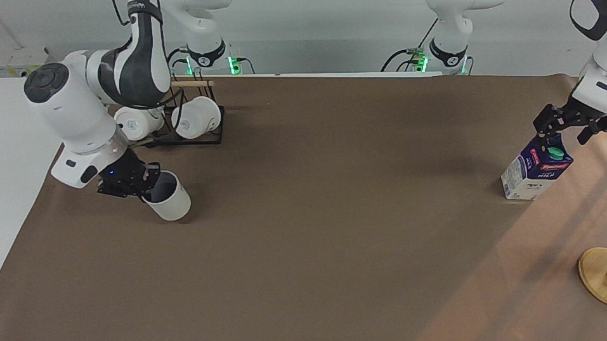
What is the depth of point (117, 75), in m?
0.640
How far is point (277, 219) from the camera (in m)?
0.955
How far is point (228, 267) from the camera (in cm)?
88.1
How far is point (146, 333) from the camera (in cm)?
79.8
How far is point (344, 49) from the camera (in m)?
1.954
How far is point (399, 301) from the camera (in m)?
0.845
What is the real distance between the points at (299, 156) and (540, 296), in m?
0.659
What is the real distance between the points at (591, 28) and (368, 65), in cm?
144.4
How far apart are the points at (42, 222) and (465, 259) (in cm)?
100.7
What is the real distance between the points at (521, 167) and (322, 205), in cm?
49.1
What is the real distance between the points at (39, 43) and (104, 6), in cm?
42.5
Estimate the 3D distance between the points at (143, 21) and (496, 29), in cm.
170.0
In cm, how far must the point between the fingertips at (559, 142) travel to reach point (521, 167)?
13.0
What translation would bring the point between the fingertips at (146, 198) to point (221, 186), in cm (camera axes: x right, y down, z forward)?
12.6, -1.6, 14.2
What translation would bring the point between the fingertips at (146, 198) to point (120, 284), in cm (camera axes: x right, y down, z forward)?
-5.5, 18.8, -0.6
